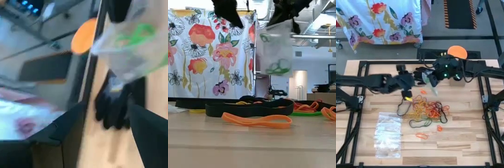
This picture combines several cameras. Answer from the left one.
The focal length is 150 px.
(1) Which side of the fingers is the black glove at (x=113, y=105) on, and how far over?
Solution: Right by 4.0 cm
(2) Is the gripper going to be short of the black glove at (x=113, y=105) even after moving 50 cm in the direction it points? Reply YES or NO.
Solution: NO
